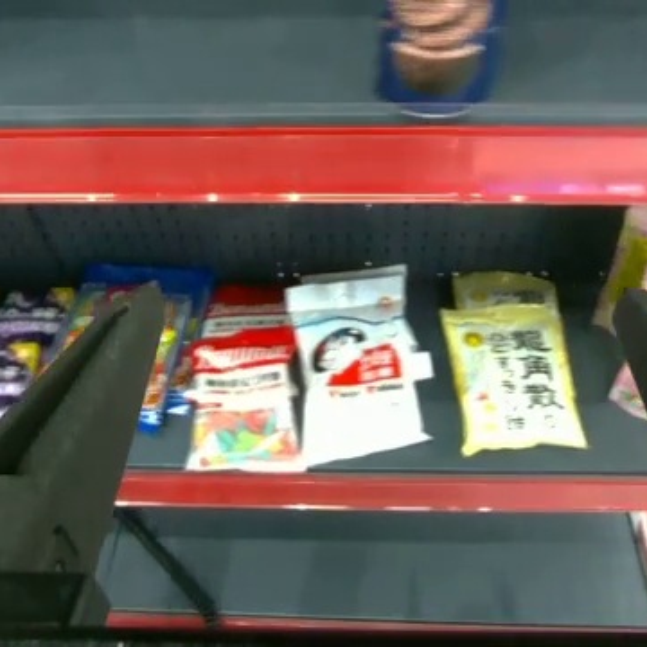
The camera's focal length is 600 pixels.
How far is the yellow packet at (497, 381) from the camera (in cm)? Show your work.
Actual span ≈ 13.0 cm
Opposite edges: (457, 388), (567, 370)
Span in the image = √((567 − 457)² + (388 − 370)²) = 111 px
Depth = focal length × actual span / span in the image = 600 × 13.0 / 111 = 70.3 cm
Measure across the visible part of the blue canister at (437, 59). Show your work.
Actual span ≈ 6.1 cm
Opposite edges: (380, 59), (498, 59)
Span in the image = 498 − 380 = 118 px
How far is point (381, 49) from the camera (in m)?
0.302
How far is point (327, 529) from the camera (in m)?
0.980
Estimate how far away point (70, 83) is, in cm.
34.7
